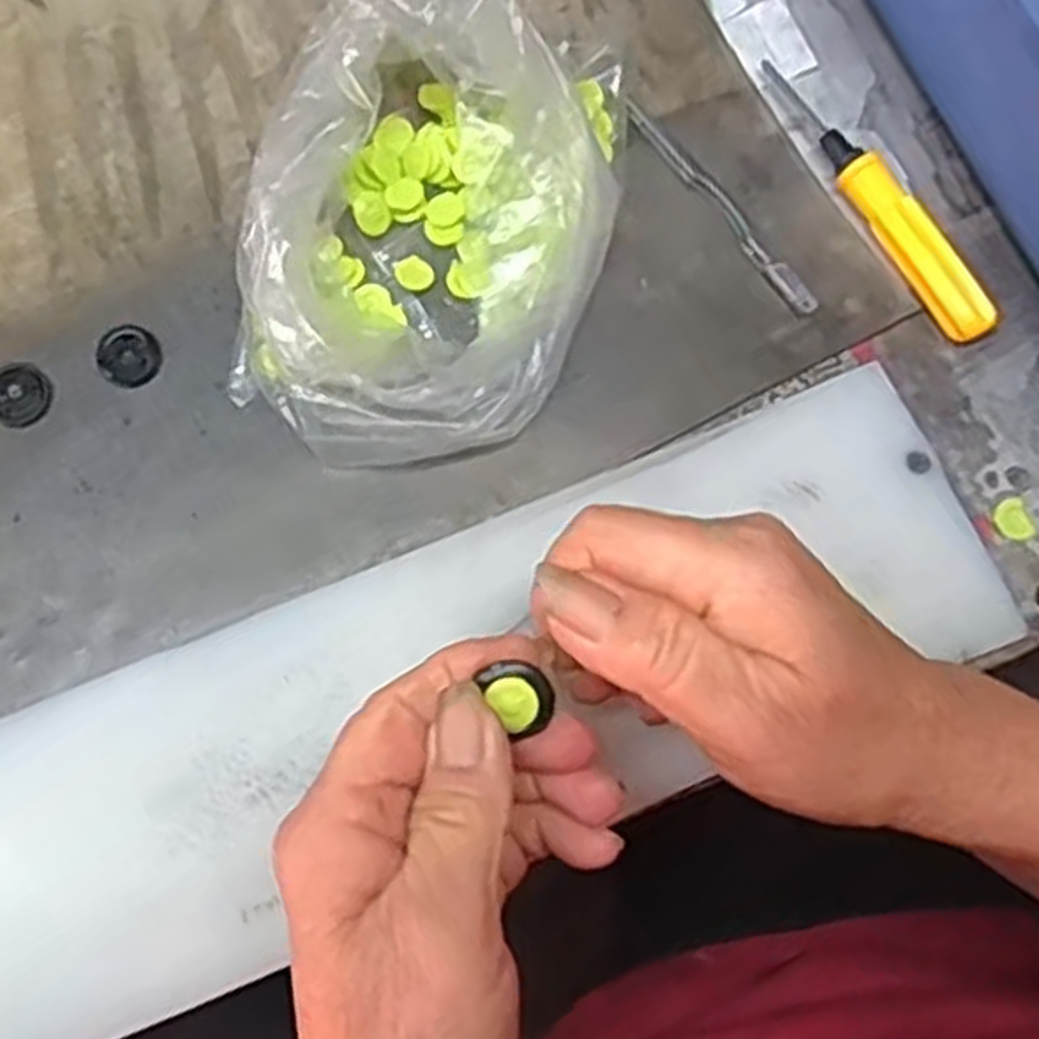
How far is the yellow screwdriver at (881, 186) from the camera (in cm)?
36.4
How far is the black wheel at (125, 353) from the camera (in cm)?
35.4
